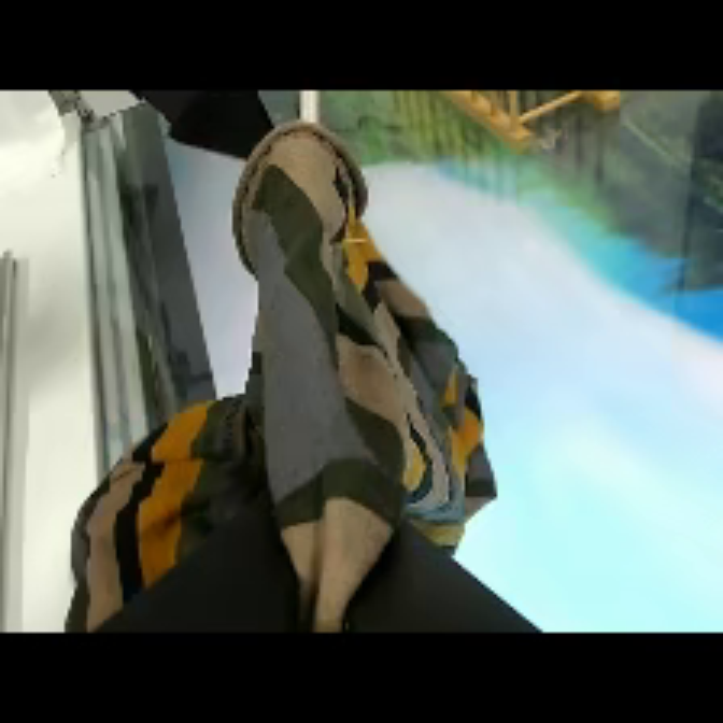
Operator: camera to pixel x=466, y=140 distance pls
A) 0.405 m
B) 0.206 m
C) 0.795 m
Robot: C) 0.795 m
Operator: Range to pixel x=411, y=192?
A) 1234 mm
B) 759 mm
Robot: B) 759 mm
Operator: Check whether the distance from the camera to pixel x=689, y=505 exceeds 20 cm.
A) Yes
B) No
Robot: A) Yes
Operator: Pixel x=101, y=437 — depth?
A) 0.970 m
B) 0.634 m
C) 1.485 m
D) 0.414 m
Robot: B) 0.634 m
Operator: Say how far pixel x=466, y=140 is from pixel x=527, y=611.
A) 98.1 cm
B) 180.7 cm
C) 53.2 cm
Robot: C) 53.2 cm
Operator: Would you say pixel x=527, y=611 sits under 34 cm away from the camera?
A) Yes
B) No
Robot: B) No
